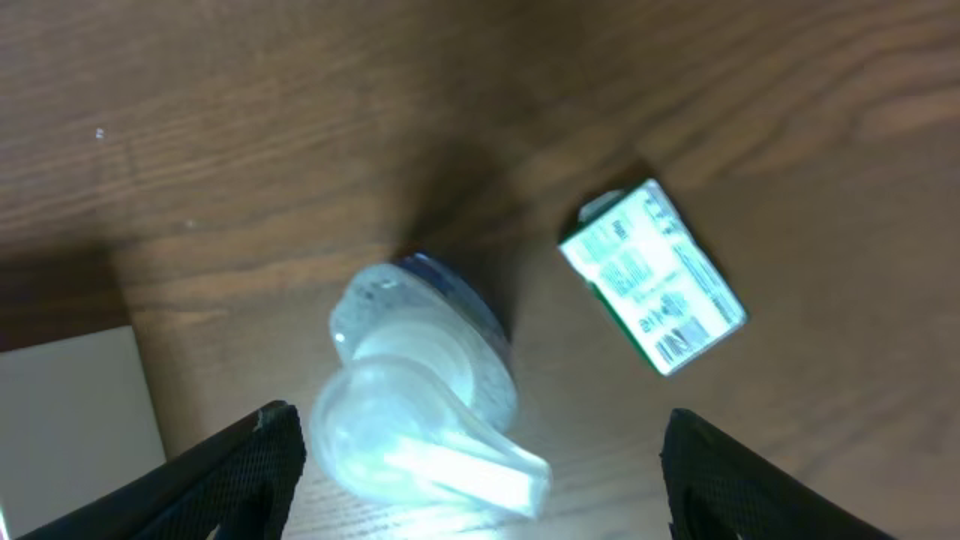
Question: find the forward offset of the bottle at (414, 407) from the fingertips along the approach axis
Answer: About 1.6 cm.

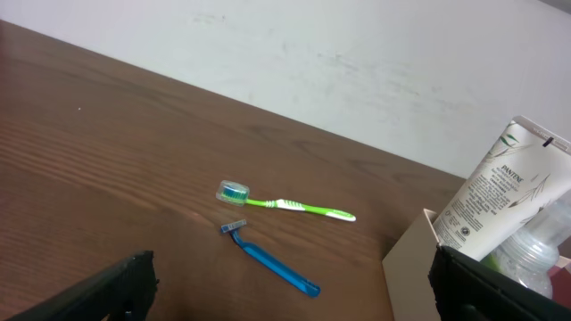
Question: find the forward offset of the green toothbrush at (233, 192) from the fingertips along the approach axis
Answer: About 22.0 cm.

